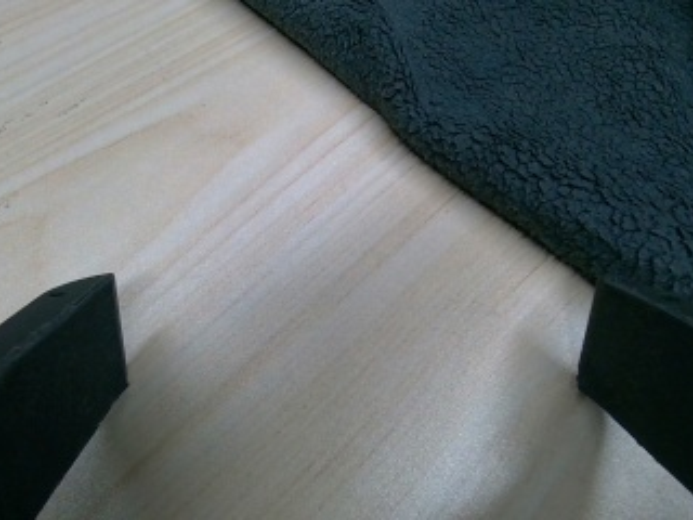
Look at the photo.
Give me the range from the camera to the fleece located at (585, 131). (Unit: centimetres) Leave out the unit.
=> 12.3
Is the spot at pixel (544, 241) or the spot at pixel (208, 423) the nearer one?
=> spot at pixel (208, 423)
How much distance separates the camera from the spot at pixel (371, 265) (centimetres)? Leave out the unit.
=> 10.9
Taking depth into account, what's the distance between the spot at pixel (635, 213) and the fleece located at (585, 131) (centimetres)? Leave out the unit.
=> 2.5
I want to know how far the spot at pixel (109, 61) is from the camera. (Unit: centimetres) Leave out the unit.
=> 13.4
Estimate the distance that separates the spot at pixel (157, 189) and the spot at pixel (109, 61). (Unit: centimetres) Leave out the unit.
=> 5.1
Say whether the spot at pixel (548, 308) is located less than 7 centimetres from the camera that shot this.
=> Nope.
